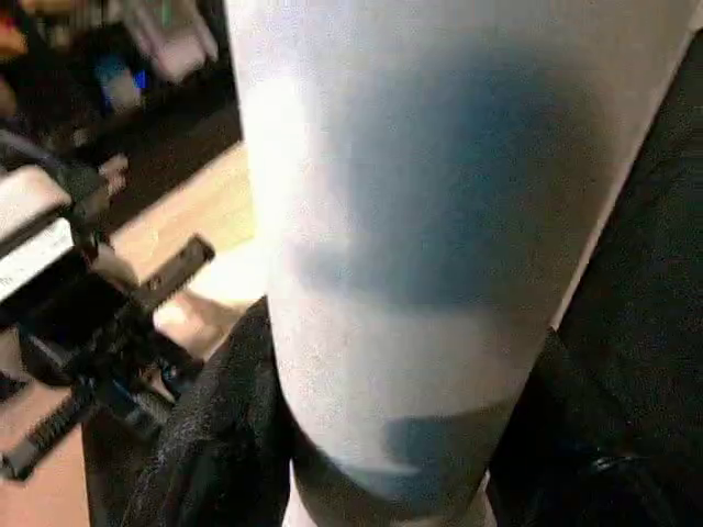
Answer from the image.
The distance from the camera to pixel <646, 432> comes out to 18 cm.
The range from the camera to pixel <589, 458> is 6 cm.
Pixel <191, 302> lies at roughly 34 cm from the camera.
The z-distance from the camera to pixel <464, 197> is 4 cm.
